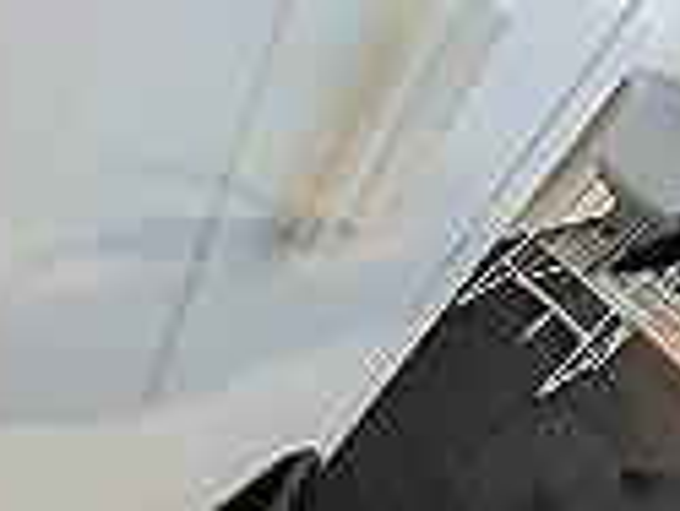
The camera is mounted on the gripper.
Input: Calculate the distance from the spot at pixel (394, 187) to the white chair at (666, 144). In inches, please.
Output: 61 in.
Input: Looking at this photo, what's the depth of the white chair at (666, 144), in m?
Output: 1.52 m.
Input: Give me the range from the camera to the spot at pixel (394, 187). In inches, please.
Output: 16 in.
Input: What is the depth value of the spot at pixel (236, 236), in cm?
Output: 37 cm.
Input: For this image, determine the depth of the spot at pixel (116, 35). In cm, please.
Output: 23 cm.
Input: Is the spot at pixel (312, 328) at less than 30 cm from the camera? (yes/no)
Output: No.
